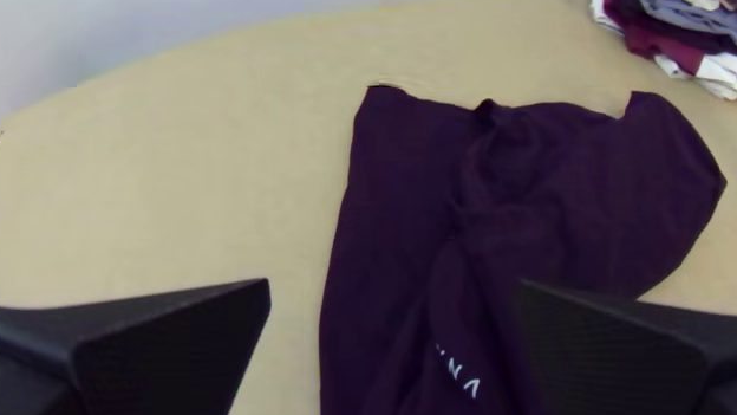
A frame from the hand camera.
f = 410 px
Could you estimate how far the spot at x=686, y=229 is from the camera in cm? Just the number.
=> 27.7
Checking: how far is the spot at x=237, y=169 from my camera right now in cm? Just the number.
=> 35.3
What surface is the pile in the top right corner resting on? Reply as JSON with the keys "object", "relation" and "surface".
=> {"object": "pile of fabric", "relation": "on", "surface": "beige tabletop"}
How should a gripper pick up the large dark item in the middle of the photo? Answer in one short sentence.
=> Pinch a raised fold of the fabric and lift it gently so that it doesn't drag or snag.
From where this photo was taken, how far away is the shirt near x=464, y=250 in cm? Just the number.
=> 26.4
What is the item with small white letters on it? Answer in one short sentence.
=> It is a crumpled piece of dark purple fabric, possibly a garment.
